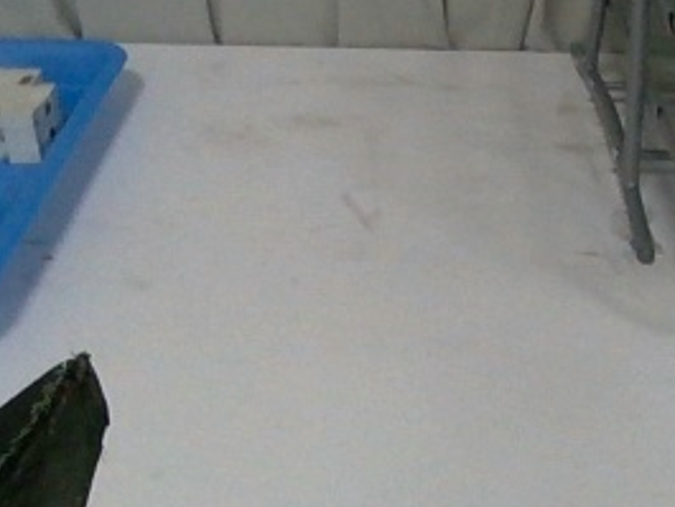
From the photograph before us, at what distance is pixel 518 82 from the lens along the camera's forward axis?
2.401ft

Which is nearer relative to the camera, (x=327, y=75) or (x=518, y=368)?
(x=518, y=368)

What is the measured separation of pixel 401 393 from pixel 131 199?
226 mm

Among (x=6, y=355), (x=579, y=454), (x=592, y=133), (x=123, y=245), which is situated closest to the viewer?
(x=579, y=454)

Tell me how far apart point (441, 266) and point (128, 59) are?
0.344 meters

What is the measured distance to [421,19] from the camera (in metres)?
0.719

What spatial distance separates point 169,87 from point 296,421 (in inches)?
13.65

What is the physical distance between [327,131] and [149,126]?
119 millimetres

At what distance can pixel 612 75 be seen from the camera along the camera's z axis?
722 millimetres

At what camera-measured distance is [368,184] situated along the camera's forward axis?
0.619m

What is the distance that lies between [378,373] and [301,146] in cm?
21.9

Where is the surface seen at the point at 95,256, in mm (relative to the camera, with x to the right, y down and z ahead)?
(-131, 0, 566)

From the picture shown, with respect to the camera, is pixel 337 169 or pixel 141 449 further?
pixel 337 169

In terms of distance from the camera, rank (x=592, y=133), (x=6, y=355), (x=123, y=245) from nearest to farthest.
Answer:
(x=6, y=355) → (x=123, y=245) → (x=592, y=133)

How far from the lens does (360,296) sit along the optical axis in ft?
1.740

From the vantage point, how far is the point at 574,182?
61.5 cm

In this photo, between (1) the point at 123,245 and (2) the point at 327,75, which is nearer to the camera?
(1) the point at 123,245

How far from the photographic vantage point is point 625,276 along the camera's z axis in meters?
0.536

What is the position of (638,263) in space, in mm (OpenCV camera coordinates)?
(163, 5, 546)

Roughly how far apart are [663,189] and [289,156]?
0.768ft

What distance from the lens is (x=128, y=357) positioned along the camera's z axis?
0.499m

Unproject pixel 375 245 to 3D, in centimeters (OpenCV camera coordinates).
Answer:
(2.2, -0.5, 56.8)

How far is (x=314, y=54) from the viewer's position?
773mm
